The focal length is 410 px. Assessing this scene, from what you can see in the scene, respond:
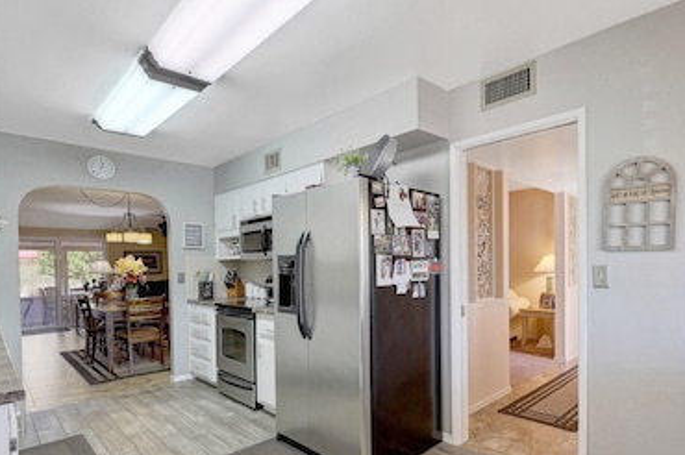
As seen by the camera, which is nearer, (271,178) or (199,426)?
(199,426)

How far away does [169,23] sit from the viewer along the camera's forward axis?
2.25 meters

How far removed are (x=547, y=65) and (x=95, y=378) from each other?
18.3 feet

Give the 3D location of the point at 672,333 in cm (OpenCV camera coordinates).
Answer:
(166, 54, 186)

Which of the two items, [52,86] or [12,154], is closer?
[52,86]

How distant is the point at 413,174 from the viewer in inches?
127

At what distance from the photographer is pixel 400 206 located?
8.57 feet

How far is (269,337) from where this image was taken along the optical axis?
11.3 feet

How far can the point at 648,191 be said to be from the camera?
6.55 ft

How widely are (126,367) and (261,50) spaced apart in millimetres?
4720

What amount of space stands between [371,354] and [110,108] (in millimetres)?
2677

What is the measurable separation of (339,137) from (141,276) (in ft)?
16.7

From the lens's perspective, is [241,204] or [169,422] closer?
[169,422]

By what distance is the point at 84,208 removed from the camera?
8.15m

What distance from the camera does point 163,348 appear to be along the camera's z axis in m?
5.95

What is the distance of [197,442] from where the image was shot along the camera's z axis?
9.68 ft

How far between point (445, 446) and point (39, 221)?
31.3 feet

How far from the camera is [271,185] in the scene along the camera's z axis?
14.2 feet

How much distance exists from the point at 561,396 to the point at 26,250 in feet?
35.8

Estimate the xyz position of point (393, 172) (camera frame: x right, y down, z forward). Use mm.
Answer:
(440, -418, 3392)

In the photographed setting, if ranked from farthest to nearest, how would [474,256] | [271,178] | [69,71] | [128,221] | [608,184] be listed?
[128,221] → [271,178] → [474,256] → [69,71] → [608,184]

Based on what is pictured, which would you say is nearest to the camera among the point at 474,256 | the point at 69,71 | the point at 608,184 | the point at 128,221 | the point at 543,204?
the point at 608,184

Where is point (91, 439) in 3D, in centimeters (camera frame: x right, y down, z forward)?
(-189, 164, 310)
